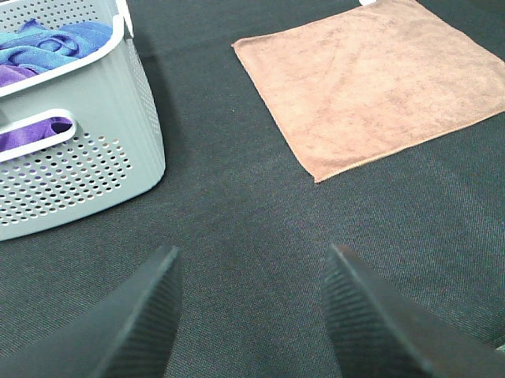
Operator: Looking at the image, is the grey perforated basket seen at column 103, row 157 situated on the gripper's left or right?
Robot: Left
Operator: The purple cloth seen at column 24, row 134 on the left side of the tool?
Robot: Yes
Operator: Need depth of the purple cloth seen at column 24, row 134 from the camera.
Robot: About 34.9 centimeters
Operator: Tell me how much farther the gripper must advance to line up with the grey perforated basket seen at column 103, row 157.
Robot: About 27.0 centimeters
